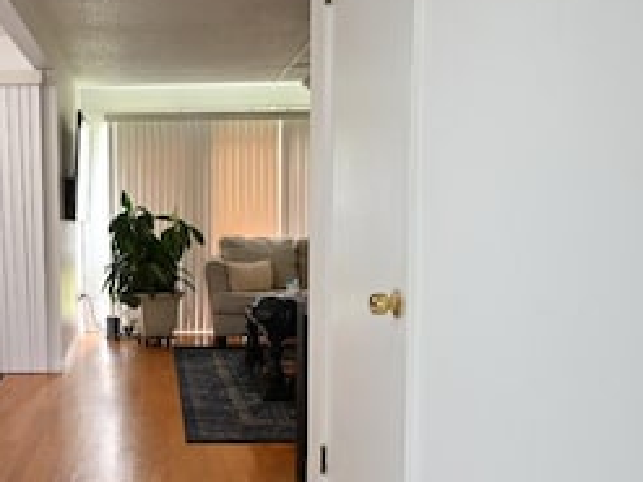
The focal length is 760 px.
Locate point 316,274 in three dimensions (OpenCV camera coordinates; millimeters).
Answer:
(-35, 115, 2541)

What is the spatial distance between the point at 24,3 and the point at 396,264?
2949 mm

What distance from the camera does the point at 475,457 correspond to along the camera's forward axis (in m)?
1.38

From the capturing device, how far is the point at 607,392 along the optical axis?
1018 millimetres

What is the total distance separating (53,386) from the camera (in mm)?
4566

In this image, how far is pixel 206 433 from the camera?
368 cm

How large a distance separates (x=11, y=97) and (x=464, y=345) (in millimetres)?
4284

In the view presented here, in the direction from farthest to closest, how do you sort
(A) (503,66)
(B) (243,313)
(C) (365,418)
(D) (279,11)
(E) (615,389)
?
1. (B) (243,313)
2. (D) (279,11)
3. (C) (365,418)
4. (A) (503,66)
5. (E) (615,389)

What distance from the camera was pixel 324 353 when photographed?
2470 millimetres

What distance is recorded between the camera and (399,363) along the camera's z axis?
68.5 inches

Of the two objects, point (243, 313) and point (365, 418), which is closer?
point (365, 418)

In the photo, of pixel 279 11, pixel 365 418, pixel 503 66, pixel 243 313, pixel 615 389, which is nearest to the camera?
pixel 615 389

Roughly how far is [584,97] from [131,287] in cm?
559

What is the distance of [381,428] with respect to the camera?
186cm

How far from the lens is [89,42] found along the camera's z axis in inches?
202

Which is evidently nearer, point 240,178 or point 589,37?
point 589,37

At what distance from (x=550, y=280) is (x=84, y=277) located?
640 centimetres

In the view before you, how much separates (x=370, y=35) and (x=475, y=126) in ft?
2.14

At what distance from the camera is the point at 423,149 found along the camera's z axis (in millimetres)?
1638

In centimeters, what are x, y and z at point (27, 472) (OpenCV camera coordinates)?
(-123, 98, 296)

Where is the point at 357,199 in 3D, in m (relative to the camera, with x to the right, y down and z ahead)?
(0.07, -0.10, 2.07)

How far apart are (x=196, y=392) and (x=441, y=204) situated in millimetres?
3344

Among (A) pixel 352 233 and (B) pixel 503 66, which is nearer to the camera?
(B) pixel 503 66
